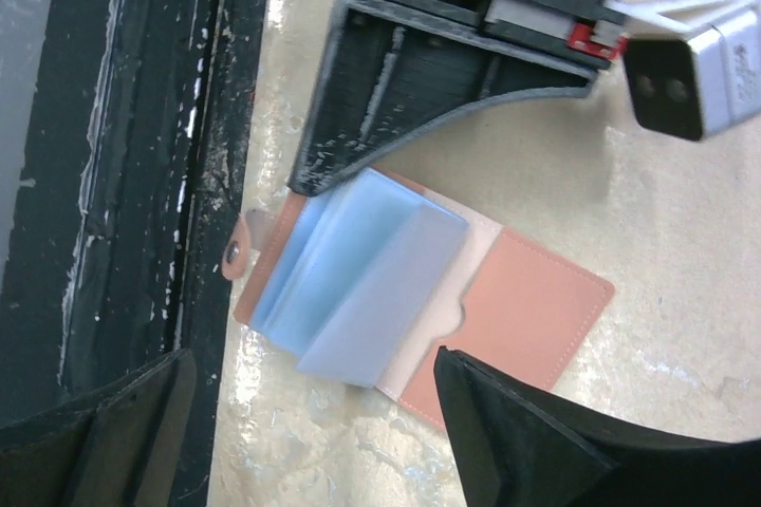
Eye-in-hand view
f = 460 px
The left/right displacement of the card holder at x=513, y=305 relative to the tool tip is 10cm right.
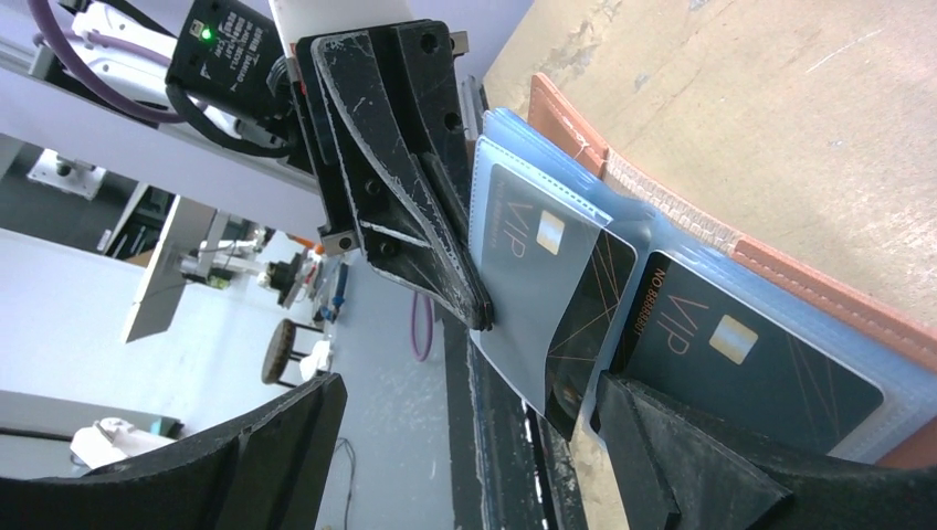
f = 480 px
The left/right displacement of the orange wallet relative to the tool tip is 3cm right.
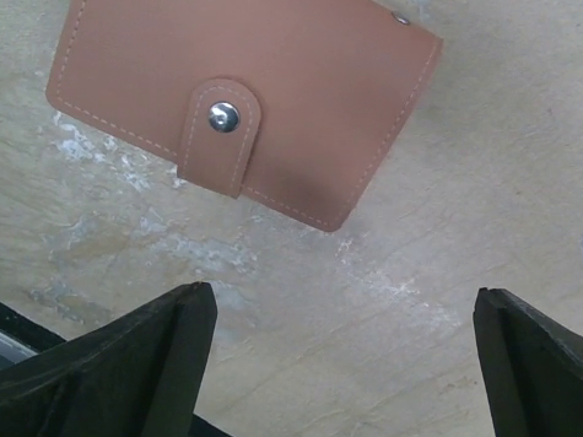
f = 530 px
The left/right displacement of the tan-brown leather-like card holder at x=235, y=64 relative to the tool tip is 3cm left.
